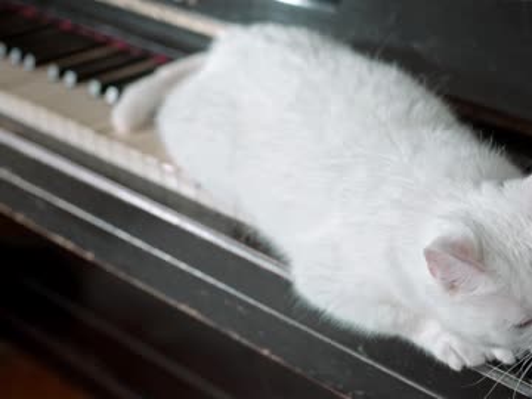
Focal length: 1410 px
Query: Camera distance of the white cat? [metres] Tell me briefly.
Result: The white cat sits 1.06 metres from the camera.
Query: Any idea how far the black piano key near (98, 67) is from the white cat near (374, 192)? [metres] Use a full sentence.
Result: A straight line from the black piano key near (98, 67) to the white cat near (374, 192) would be 0.45 metres long.
